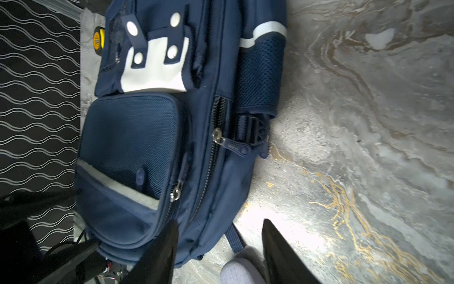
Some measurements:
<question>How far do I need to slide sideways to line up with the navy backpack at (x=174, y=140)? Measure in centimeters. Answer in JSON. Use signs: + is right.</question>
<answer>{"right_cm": -4.9}</answer>
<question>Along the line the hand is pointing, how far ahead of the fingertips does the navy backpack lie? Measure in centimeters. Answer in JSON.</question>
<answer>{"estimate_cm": 8.3}</answer>
